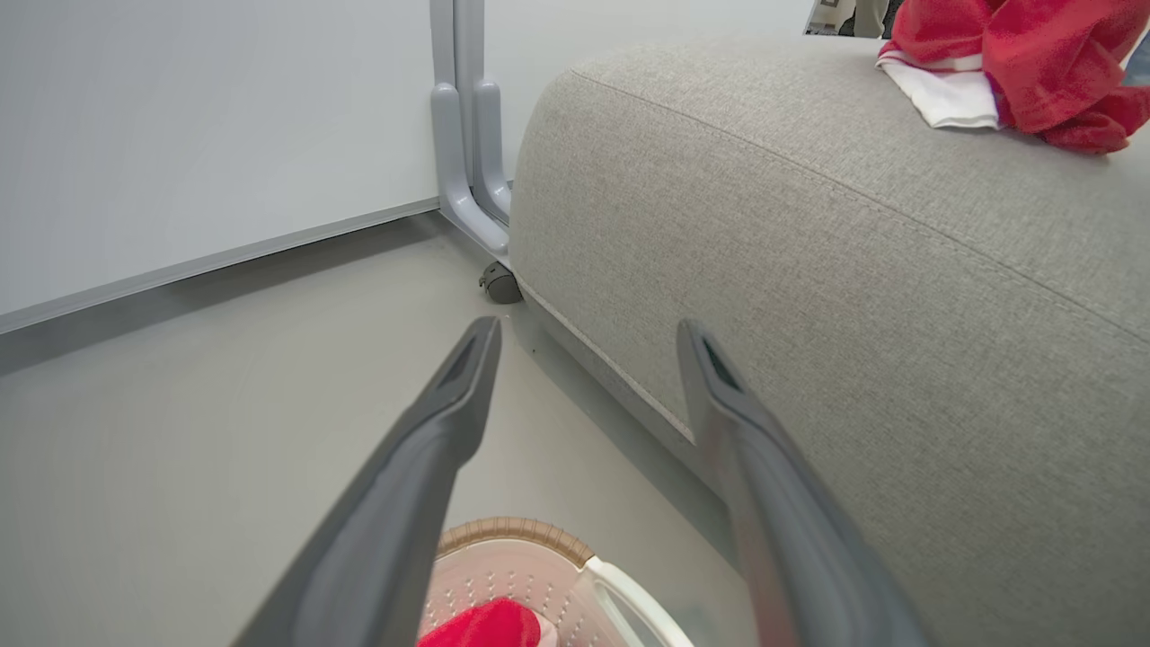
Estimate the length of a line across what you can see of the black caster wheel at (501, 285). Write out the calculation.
True size ≈ 6.2 cm
Endpoints: (485, 269), (516, 301)
Apparent size = √((516 - 485)² + (301 - 269)²) = 45 px
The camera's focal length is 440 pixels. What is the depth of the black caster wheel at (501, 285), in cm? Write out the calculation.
Depth = focal length · true size / apparent size = 440 · 6.2 / 45 = 60.6 cm
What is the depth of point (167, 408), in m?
0.433
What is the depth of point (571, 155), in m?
0.361
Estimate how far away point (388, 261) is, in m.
0.661
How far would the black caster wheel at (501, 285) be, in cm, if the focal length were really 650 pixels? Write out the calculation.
Depth = focal length · true size / apparent size = 650 · 6.2 / 45 = 89.6 cm
